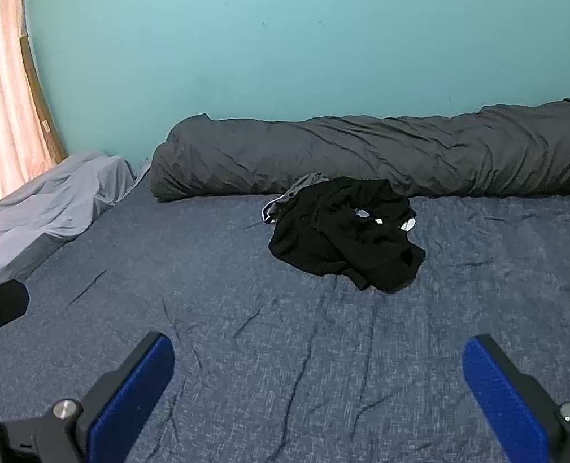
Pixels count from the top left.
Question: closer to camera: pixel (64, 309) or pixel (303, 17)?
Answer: pixel (64, 309)

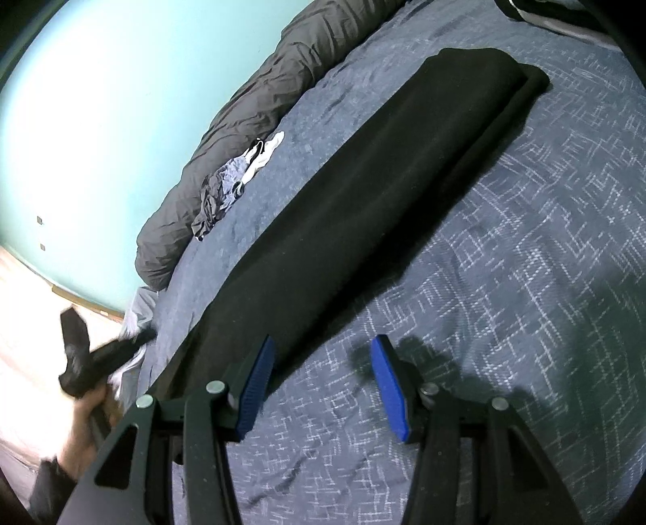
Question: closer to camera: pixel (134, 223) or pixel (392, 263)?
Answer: pixel (392, 263)

